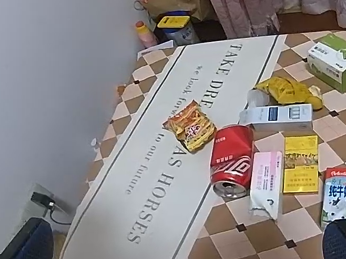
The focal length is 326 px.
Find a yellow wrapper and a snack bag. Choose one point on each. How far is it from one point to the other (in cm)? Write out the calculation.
Yellow wrapper: at (282, 88), depth ≈ 52.9 cm
Snack bag: at (190, 129), depth ≈ 60.9 cm
Gap in the image plane ≈ 16.9 cm
Depth gap = 60.9 − 52.9 = 8.0 cm
Distance = √(gap in the image plane² + depth gap²) = √(16.9² + 8.0²) = 18.7 cm
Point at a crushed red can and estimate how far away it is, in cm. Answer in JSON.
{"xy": [233, 162], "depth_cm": 49.6}
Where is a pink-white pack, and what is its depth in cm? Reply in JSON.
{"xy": [265, 184], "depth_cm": 47.4}
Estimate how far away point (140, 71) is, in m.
0.81
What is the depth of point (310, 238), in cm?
43.2
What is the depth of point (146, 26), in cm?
147.4
